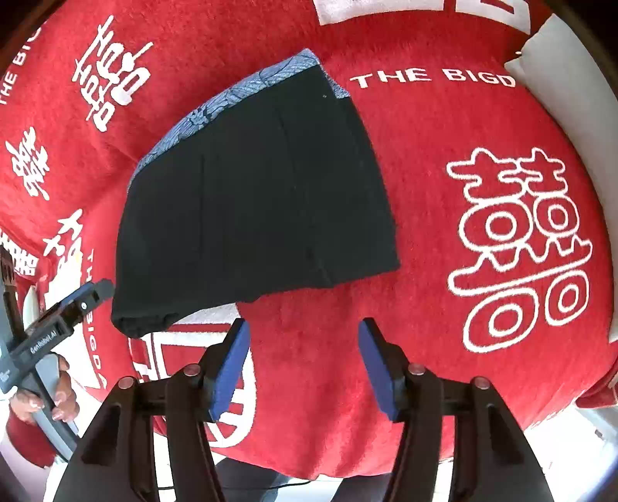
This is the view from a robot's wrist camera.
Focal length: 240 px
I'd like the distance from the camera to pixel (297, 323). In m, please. Roughly 0.185 metres from the viewpoint.
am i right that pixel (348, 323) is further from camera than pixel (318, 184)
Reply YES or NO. YES
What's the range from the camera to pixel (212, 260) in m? The depth is 0.153 metres.
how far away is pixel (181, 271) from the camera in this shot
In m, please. I'd say 0.159 metres.
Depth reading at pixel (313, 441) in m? I'd say 0.171 metres.
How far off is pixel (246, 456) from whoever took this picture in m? Maybe 0.206 metres.
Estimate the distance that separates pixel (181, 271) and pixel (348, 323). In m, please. Estimated: 0.130 metres.
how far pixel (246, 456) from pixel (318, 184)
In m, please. It comes to 0.294 metres.
